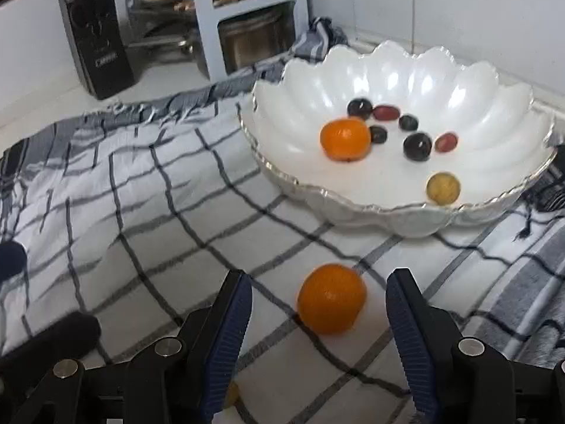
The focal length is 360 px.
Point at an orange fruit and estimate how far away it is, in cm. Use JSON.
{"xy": [331, 296], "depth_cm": 19.9}
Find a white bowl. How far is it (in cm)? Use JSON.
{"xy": [504, 150], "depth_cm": 31.8}
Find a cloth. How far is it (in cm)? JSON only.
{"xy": [131, 209], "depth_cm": 32.3}
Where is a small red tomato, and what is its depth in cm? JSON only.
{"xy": [445, 143], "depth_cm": 33.9}
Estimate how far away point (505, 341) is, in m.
0.19
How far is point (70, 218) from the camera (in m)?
0.32
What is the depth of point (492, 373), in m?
0.06
